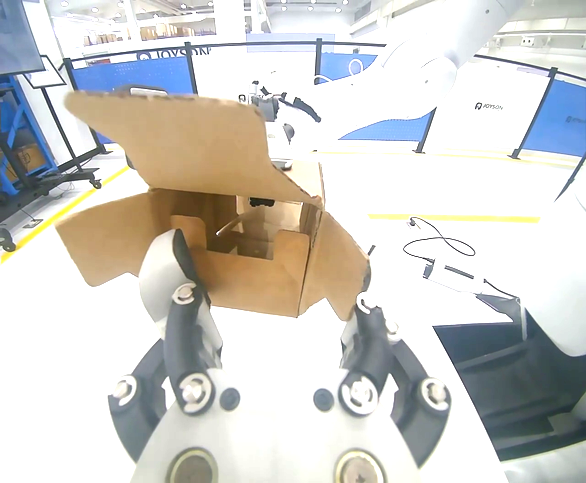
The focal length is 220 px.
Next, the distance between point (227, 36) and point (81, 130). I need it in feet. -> Around 8.6 ft.
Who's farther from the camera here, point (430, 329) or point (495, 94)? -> Point (495, 94) is deeper.
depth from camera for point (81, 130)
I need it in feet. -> Approximately 8.7 ft.
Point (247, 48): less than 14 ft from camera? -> Yes.
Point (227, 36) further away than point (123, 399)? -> Yes.
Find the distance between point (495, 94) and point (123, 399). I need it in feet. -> Roughly 13.0 ft in a straight line.
